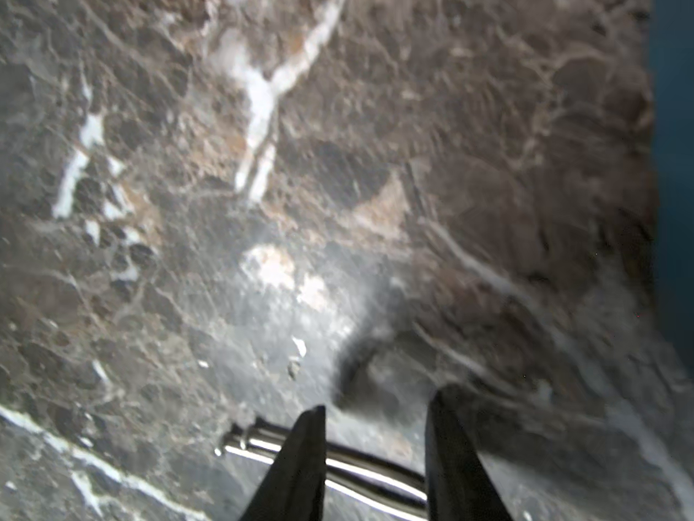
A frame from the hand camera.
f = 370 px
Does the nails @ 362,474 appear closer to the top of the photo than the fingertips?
No.
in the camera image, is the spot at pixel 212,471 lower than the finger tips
Yes.
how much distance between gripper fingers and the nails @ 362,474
I'd put it at 23 mm.
